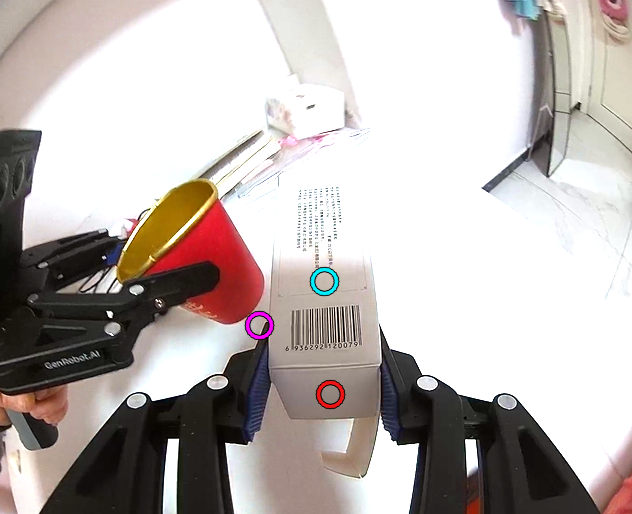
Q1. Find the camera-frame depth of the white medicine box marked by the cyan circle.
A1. 4 inches

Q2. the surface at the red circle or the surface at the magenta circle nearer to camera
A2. the surface at the red circle

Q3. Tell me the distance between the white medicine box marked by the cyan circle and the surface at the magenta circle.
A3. 7 inches

